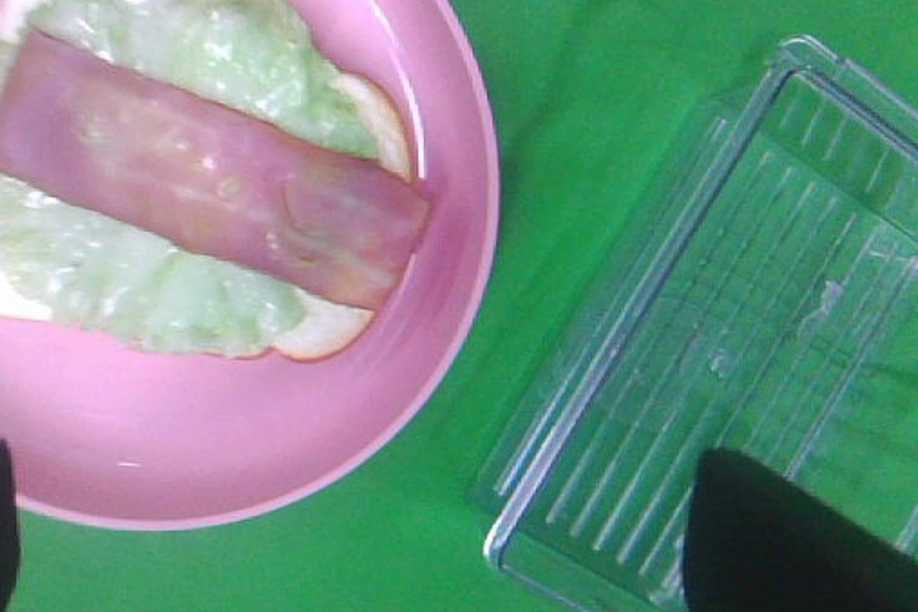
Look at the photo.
to reach the plate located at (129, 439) do the jaws go right? True or false? False.
find the forward offset of the plate from the fingertips along the approach axis
Tell me briefly. Something like 155 millimeters.
